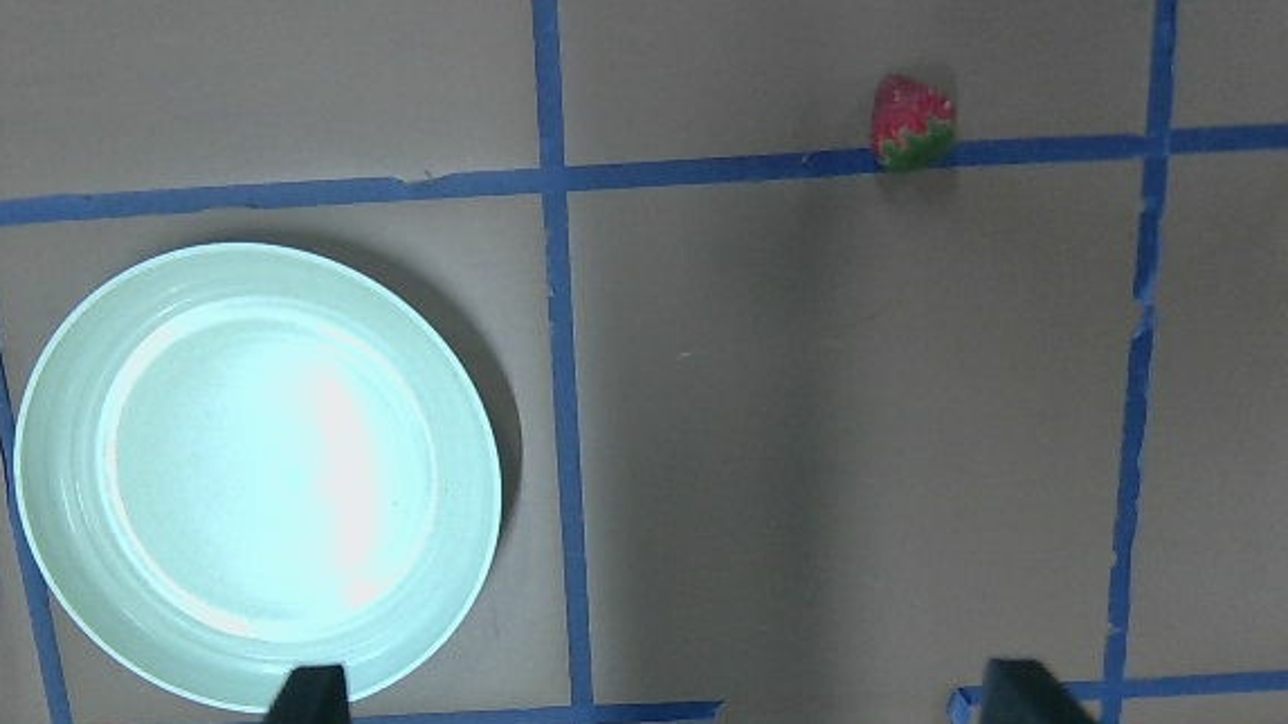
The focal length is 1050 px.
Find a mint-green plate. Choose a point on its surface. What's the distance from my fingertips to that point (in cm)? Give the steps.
Where the fingertips would meet: at (662, 694), depth ≈ 15.9 cm
Mint-green plate: at (257, 459), depth ≈ 44.4 cm
Forward = object depth - fingertip depth = 44.4 - 15.9 = 28.5 cm
Right of the fingertips ≈ -15.0 cm
Down from the fingertips ≈ -3.0 cm
Distance = √(forward² + right² + down²) = √(28.5² + (-15.0)² + (-3.0)²) = 32.3 cm
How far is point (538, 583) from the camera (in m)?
0.463
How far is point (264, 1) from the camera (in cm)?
40.3
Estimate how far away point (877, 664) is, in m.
0.472
